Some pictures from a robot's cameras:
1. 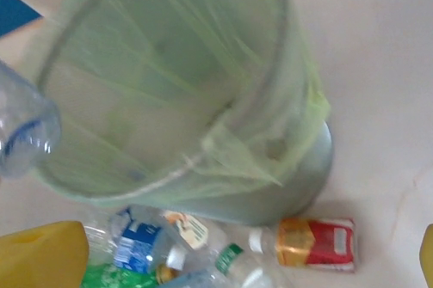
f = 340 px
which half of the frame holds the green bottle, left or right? left
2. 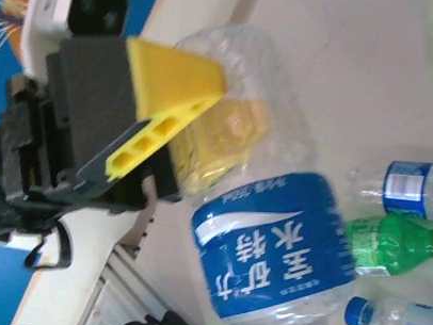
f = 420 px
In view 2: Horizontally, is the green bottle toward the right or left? right
